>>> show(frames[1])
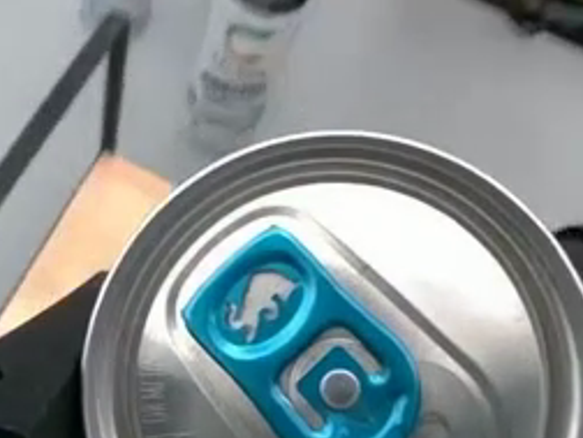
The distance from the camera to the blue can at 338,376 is 74 millimeters.
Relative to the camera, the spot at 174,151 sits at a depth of 531 millimeters.
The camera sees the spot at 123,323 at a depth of 76 millimeters.
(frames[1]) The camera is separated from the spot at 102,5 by 532 millimeters.
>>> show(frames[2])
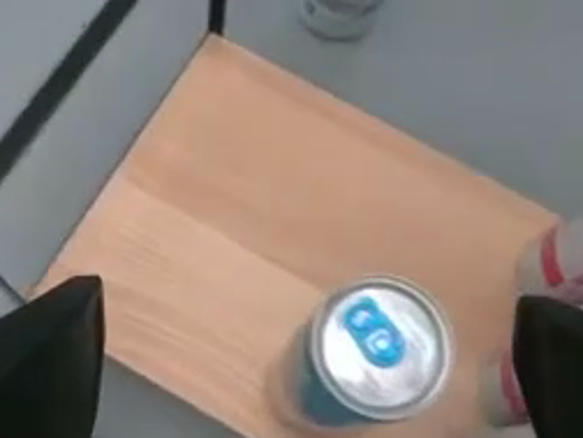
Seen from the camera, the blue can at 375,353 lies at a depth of 266 millimeters.
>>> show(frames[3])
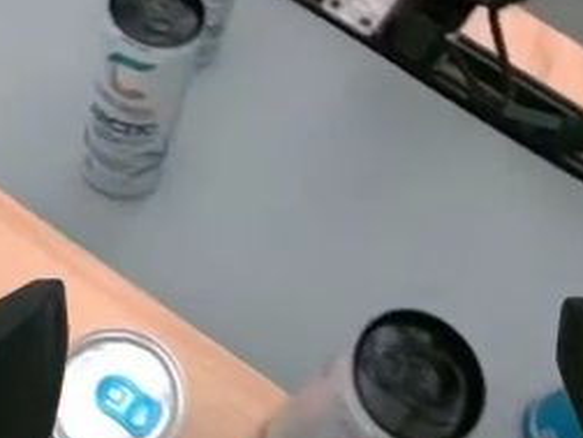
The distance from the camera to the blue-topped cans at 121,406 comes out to 265 millimeters.
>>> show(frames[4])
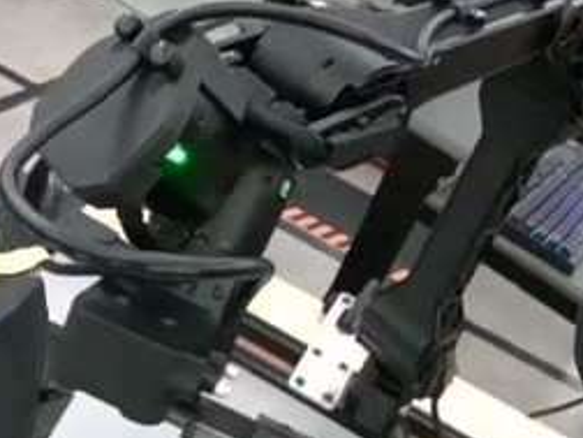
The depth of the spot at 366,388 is 725 millimeters.
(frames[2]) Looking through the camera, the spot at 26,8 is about 484 millimeters away.
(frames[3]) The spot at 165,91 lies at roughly 421 millimeters from the camera.
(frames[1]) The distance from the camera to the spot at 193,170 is 530 millimeters.
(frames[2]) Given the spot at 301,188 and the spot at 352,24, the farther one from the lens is the spot at 352,24.
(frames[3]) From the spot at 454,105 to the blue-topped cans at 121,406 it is 467 millimeters.
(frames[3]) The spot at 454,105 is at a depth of 654 millimeters.
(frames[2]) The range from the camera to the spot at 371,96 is 498 millimeters.
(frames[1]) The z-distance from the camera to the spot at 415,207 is 82 millimeters.
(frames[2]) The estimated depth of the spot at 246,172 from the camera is 424 millimeters.
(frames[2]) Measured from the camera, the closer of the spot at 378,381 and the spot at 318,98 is the spot at 378,381.
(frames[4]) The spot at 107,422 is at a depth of 623 millimeters.
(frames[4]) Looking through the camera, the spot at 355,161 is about 338 millimeters away.
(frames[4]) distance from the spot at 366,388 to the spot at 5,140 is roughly 2066 millimeters
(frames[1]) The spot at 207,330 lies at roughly 75 millimeters from the camera.
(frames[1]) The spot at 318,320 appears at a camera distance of 75 millimeters.
